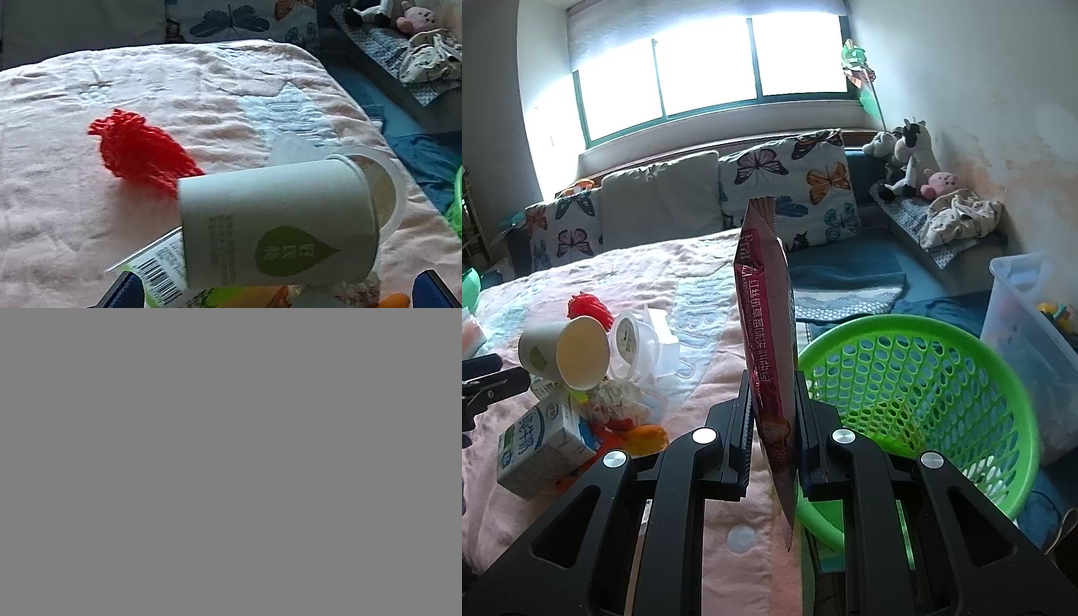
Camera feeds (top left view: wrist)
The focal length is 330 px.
(1) Tell me how wide the tipped paper cup located at [277, 224] is.
Solution: 55 mm
(2) how long is the tipped paper cup located at [277, 224] actually, not in the image
Solution: 85 mm
(3) Determine the distance from the tipped paper cup located at [277, 224] to the green-labelled carton located at [168, 289].
Solution: 73 mm
(4) what depth is the tipped paper cup located at [277, 224] at
Solution: 137 mm
